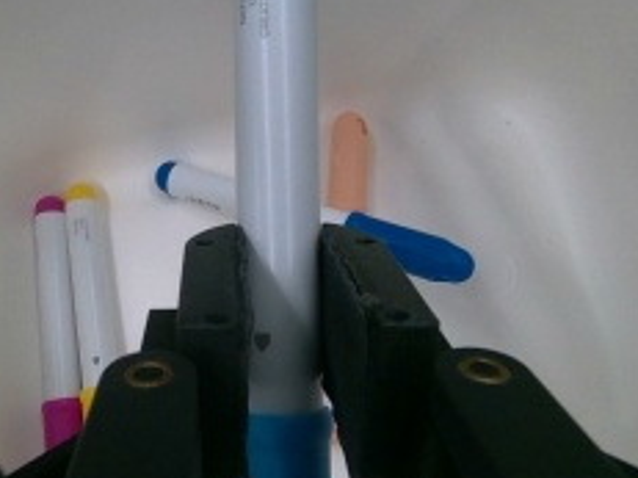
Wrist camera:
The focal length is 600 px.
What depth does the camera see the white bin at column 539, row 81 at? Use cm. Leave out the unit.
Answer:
25.5
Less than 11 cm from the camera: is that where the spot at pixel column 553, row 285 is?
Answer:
No
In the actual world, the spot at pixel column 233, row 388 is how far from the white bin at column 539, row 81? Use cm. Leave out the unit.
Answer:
22.2
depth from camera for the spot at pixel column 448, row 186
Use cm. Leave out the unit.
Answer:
26.4
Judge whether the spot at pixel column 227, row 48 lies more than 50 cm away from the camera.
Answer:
No
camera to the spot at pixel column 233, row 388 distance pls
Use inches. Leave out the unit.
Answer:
2.9
